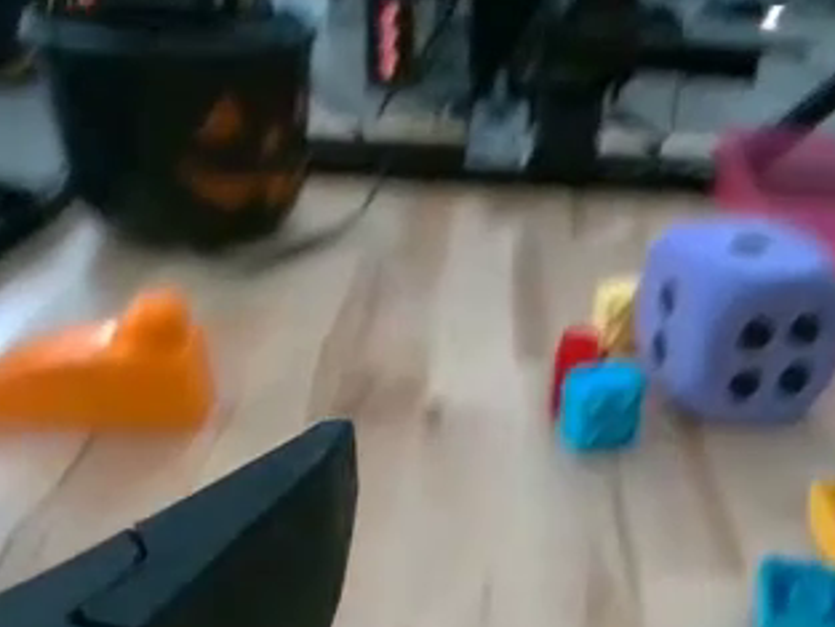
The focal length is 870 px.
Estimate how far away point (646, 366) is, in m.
0.440
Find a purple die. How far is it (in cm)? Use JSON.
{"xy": [742, 294], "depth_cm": 38.5}
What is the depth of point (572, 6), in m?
0.622
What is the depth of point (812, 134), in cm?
67.7
